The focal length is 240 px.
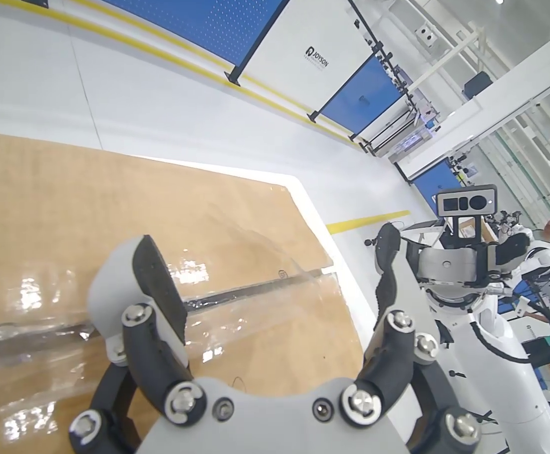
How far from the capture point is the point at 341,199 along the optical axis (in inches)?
108.15

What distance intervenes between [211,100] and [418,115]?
4597mm

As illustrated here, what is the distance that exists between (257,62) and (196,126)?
1201 mm

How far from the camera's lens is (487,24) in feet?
18.891

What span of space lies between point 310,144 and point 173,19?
1.785 meters

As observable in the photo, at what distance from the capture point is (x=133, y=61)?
1491 millimetres

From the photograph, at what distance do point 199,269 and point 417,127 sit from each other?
6279 mm

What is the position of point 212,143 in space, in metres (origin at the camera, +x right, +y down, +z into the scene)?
(-0.419, -0.561, 1.622)

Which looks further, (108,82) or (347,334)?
(108,82)

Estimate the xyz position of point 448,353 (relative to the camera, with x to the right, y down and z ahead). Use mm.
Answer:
(1768, 1292, 2274)

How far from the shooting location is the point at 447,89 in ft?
20.843

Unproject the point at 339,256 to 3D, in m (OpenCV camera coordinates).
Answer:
(0.177, 0.083, 0.656)

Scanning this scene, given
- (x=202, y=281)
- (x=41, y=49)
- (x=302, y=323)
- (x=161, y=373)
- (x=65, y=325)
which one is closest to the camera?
(x=161, y=373)

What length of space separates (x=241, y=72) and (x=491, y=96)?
574.4 centimetres

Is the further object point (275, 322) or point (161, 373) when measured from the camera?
point (275, 322)

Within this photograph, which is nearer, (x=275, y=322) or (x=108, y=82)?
(x=275, y=322)

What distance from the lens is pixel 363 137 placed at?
474.8 centimetres

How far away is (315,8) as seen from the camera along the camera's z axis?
2079mm

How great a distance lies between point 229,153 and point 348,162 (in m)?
2.444

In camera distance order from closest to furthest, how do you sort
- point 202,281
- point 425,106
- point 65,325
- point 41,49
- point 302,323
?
point 65,325
point 202,281
point 302,323
point 41,49
point 425,106

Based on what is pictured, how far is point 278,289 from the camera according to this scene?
20.9 centimetres

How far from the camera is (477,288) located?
25.9 cm

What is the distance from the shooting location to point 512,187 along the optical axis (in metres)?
6.684
